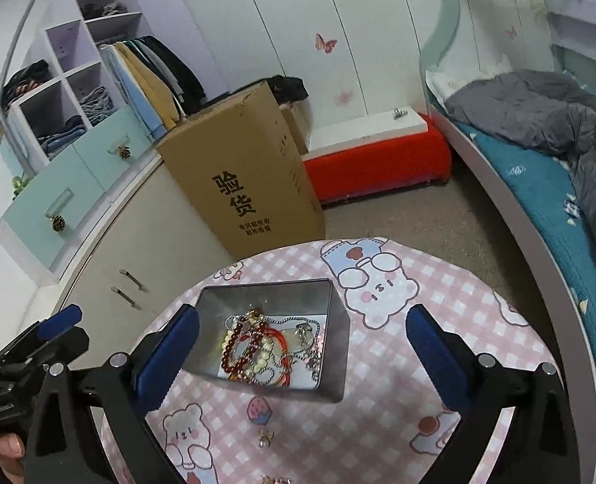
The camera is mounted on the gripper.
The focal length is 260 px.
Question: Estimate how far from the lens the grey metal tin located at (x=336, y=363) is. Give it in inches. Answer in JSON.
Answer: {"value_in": 7}

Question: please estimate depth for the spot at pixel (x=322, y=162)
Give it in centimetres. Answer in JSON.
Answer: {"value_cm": 124}

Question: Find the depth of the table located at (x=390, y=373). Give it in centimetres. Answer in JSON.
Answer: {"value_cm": 20}

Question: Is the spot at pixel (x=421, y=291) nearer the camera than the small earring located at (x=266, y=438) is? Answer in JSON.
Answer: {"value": false}

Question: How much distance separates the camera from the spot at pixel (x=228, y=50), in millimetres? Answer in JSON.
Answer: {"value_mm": 1120}

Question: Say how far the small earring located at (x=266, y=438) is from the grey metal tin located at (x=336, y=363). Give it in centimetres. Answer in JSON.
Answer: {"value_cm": 11}

